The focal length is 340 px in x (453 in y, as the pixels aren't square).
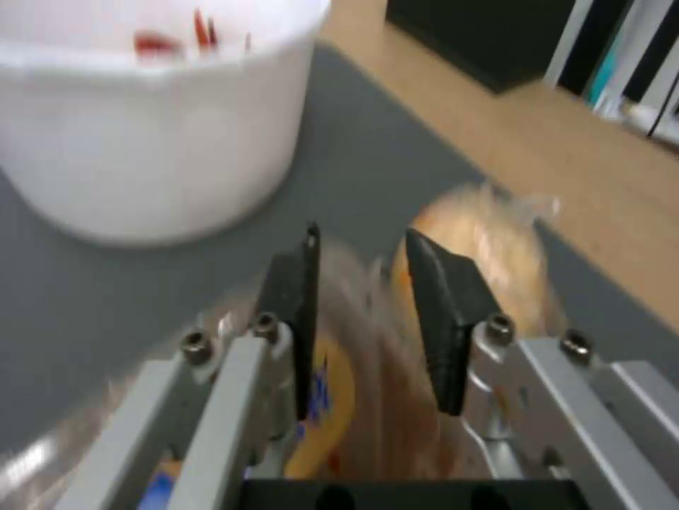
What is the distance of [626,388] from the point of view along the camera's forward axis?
66mm

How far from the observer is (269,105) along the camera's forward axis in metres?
0.193

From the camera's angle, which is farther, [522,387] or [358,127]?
[358,127]

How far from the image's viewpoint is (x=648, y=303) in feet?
0.781

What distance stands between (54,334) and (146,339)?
0.047m

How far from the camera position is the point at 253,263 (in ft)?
0.712

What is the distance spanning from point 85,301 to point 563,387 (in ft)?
0.742

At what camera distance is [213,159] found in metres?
0.184

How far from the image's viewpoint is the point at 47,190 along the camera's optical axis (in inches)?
7.15

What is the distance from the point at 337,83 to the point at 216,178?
19.8 cm

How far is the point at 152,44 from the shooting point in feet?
0.990

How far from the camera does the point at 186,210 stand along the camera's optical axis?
19.6 centimetres

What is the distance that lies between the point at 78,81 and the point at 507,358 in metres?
0.163

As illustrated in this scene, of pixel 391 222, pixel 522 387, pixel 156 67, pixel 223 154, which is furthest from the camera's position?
pixel 391 222

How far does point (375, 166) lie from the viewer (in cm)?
28.3

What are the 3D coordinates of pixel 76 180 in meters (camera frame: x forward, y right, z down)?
(0.170, -0.133, -0.027)

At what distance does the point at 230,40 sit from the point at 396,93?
0.170 meters

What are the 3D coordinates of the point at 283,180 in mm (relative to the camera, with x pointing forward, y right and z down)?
(257, -43, -41)

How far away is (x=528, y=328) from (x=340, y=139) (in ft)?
0.639

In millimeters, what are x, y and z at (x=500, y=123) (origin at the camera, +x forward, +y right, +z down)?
(358, 167, -102)

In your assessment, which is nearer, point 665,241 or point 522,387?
point 522,387

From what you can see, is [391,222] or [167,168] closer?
[167,168]

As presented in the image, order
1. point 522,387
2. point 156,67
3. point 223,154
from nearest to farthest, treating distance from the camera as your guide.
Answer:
point 522,387 → point 156,67 → point 223,154
